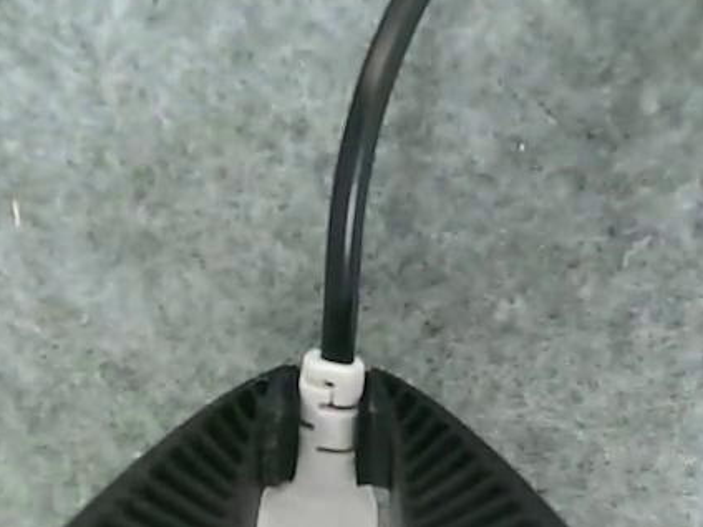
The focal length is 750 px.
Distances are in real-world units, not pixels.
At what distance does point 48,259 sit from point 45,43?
3.4 centimetres

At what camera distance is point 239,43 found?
0.401 ft

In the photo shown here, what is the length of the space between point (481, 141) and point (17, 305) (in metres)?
0.083

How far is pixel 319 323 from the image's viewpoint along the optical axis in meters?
0.132

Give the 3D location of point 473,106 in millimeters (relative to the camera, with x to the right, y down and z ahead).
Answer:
(21, -27, 127)

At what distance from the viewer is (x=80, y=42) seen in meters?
0.120

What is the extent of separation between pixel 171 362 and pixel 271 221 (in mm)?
30

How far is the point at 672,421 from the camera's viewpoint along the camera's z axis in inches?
5.60

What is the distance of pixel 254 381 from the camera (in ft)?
0.393

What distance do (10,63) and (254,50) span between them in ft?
0.124

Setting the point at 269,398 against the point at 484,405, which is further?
the point at 484,405

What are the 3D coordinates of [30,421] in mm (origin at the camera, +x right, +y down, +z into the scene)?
(-55, 27, 132)

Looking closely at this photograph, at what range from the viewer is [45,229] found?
0.125 meters

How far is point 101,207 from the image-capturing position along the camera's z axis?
0.412 ft

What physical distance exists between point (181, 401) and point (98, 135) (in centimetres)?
4.8

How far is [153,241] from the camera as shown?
0.127 metres

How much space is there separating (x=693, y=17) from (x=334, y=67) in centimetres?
6.2

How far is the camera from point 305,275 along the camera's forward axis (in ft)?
0.427

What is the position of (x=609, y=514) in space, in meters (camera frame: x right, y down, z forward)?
(0.051, 0.049, 0.145)
